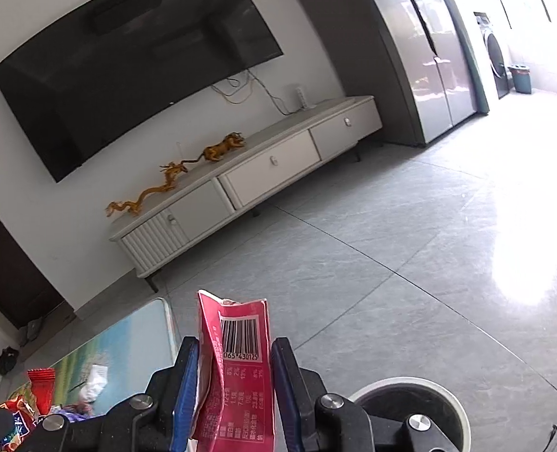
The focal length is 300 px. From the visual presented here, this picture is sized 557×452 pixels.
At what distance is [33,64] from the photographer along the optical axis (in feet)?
3.410

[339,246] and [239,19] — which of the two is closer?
[339,246]

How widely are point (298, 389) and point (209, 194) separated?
150.3 centimetres

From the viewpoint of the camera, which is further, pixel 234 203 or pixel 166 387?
pixel 234 203

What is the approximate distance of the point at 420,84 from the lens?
5.150ft

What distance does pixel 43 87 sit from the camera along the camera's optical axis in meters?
1.114

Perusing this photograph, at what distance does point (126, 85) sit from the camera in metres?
1.362

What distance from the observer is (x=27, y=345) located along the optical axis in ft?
5.513

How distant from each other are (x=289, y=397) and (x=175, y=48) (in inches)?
72.02

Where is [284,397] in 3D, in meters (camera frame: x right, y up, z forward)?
(0.003, -0.055, 0.084)

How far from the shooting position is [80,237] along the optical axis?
1.489 m

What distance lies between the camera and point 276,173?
1.671 metres

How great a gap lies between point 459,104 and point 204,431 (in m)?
2.444

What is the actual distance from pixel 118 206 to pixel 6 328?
1.871 metres

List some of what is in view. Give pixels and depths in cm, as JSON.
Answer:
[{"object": "pink barcode packet", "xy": [240, 375], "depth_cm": 11.1}]

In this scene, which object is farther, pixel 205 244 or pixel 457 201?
pixel 205 244

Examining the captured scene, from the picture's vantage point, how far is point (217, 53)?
1543mm

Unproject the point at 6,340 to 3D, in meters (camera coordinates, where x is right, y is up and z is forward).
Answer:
(-2.401, -0.933, 1.647)
